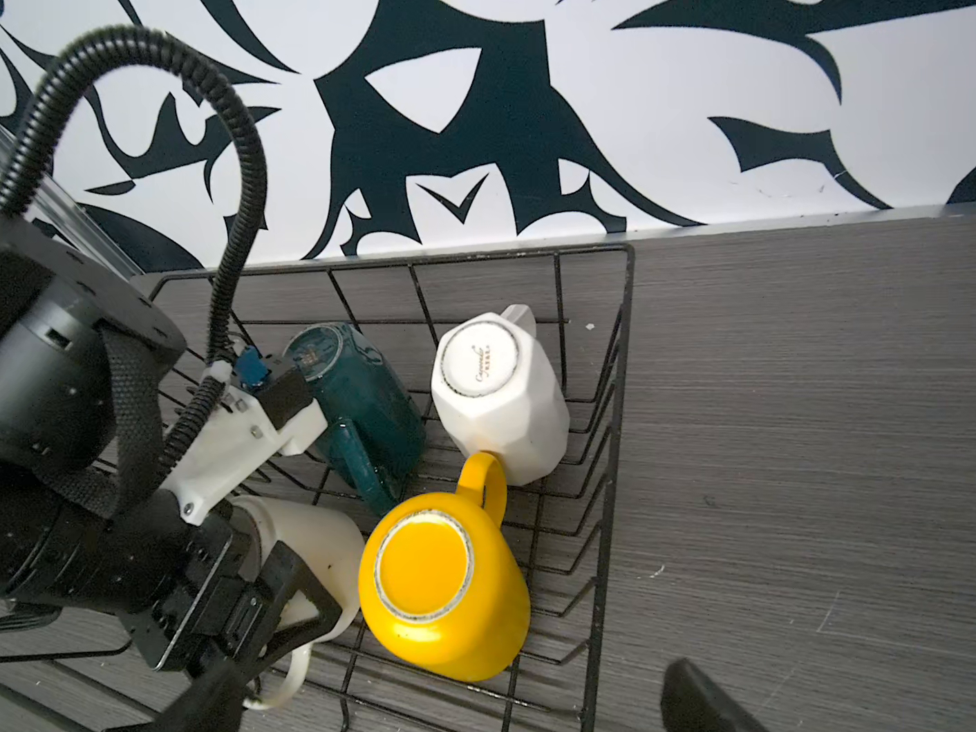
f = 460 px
1. What is the length of the white mug @ <500, 401> at its widest or tallest, whichever is longer in m? Reply in plain English.
Around 0.111 metres long.
2. How wide is the white mug @ <500, 401>, for grasping purposes in m? Reply in plain English.
Somewhere near 0.072 metres.
3. How far does the looped handle @ <481, 484> lie from the point of view of this shot in m? Reply in plain English.
Roughly 0.264 metres.
4. What's the distance to the yellow mug @ <444, 596> from the camera position in m? Reply in plain English.
About 0.219 metres.
